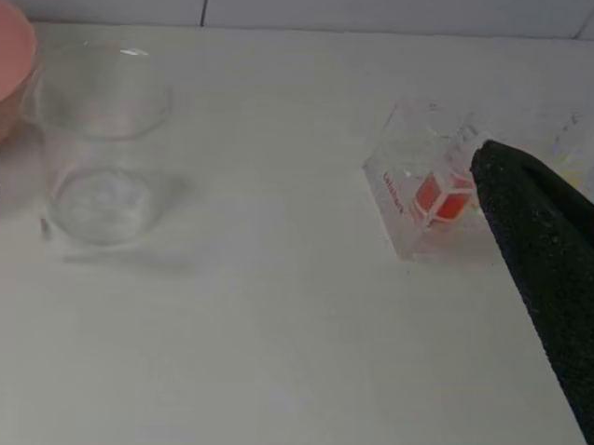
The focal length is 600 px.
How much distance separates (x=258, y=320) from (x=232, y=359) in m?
0.031

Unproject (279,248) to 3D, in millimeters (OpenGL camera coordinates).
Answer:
(-13, -17, -413)

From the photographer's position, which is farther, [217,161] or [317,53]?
[317,53]

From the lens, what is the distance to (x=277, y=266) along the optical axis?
1.323 feet

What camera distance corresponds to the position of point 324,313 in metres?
0.392

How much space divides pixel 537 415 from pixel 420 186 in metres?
0.156

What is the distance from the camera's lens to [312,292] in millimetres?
398

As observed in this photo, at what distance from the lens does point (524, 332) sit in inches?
16.60

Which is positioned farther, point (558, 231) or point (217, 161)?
point (217, 161)

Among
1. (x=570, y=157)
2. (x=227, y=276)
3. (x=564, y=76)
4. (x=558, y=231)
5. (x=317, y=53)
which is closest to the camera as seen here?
(x=558, y=231)

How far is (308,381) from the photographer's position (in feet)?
1.187

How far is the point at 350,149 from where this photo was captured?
0.485 meters

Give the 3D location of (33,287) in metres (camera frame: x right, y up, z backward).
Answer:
(-0.161, -0.040, -0.350)

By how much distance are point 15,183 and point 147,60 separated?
0.446 ft

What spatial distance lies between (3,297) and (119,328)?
0.073 meters

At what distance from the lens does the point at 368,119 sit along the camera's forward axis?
1.678 ft

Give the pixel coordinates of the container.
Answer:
(102, 143)

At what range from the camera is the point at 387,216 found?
0.447 m
